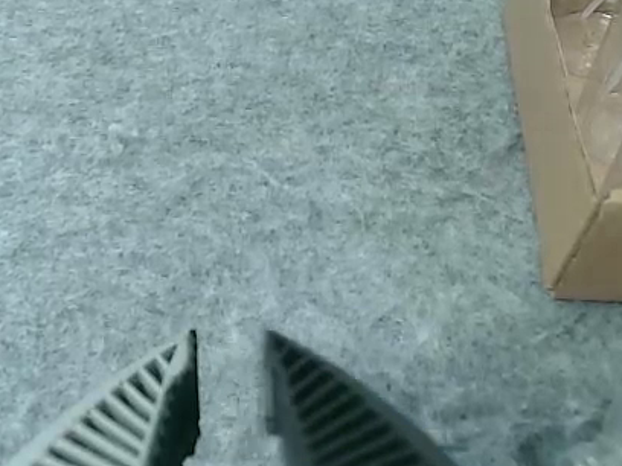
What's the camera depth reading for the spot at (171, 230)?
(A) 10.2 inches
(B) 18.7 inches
(A) 10.2 inches
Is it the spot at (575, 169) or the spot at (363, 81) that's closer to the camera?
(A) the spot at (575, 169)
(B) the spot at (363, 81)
(A) the spot at (575, 169)
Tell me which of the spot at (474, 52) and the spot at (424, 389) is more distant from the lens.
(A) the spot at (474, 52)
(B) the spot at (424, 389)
(A) the spot at (474, 52)
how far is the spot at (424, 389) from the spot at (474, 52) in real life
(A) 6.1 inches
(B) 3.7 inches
(A) 6.1 inches
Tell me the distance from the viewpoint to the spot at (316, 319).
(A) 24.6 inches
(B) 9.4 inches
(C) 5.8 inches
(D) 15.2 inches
(B) 9.4 inches
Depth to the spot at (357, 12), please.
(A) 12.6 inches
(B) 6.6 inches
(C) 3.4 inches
(A) 12.6 inches
